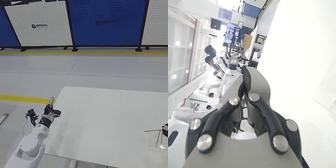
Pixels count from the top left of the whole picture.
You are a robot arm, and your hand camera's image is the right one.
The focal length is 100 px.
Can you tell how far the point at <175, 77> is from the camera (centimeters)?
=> 420.9 centimeters.
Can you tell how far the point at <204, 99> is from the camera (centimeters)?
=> 509.0 centimeters.
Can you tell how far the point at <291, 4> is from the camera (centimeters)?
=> 44.0 centimeters.
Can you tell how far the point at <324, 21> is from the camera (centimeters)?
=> 25.7 centimeters.
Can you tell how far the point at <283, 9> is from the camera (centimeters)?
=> 53.2 centimeters.
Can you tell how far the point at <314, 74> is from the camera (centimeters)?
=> 25.9 centimeters.
